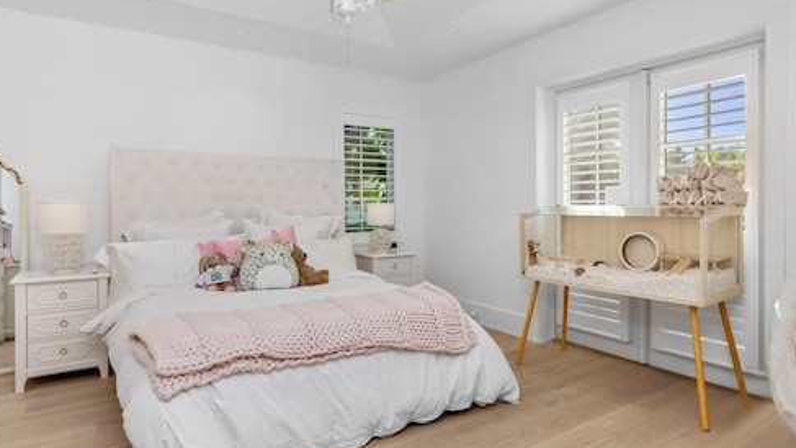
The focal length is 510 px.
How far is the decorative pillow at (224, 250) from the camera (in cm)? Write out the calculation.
Endpoints: (197, 245), (242, 253)
True size ≈ 29.7 cm
Apparent size = √((242 − 197)² + (253 − 245)²) = 46 px
Depth = focal length × true size / apparent size = 510 × 29.7 / 46 = 329.3 cm
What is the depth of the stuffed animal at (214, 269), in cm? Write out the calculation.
Endpoints: (198, 272), (237, 272)
True size ≈ 24.0 cm
Apparent size = 237 − 198 = 39 px
Depth = focal length × true size / apparent size = 510 × 24.0 / 39 = 313.8 cm
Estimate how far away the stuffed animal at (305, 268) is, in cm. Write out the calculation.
Endpoints: (299, 246), (299, 286)
True size ≈ 26.1 cm
Apparent size = 286 − 246 = 40 px
Depth = focal length × true size / apparent size = 510 × 26.1 / 40 = 332.8 cm
